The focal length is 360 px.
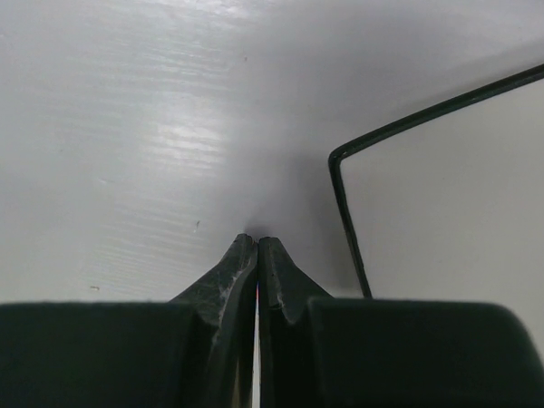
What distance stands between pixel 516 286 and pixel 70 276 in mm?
202

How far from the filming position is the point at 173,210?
14.7 centimetres

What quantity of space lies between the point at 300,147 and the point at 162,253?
0.249 feet

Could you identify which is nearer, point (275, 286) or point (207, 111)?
point (275, 286)

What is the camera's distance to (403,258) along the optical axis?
154 millimetres

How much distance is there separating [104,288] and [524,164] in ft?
0.606

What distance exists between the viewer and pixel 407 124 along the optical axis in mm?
128

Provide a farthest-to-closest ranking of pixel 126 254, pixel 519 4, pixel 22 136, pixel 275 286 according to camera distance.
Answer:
1. pixel 126 254
2. pixel 22 136
3. pixel 519 4
4. pixel 275 286

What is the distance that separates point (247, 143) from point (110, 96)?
0.053 metres

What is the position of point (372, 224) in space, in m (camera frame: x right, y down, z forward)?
(0.041, 0.008, 0.147)

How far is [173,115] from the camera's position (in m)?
0.130

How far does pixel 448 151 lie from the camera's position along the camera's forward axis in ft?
0.439

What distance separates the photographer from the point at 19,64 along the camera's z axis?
0.124 metres

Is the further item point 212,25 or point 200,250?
point 200,250

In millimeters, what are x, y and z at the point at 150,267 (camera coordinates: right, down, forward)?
(-54, 29, 159)

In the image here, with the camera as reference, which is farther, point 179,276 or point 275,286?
point 179,276

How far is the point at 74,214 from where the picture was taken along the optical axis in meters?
0.149

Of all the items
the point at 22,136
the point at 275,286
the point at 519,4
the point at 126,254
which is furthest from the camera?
the point at 126,254

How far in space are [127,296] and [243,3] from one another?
0.442 ft

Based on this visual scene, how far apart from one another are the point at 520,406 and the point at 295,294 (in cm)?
5.9

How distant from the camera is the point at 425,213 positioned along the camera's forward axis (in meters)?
0.145

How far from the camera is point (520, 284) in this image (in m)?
0.158

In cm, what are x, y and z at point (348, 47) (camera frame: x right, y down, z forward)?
(2.6, -5.3, 12.0)
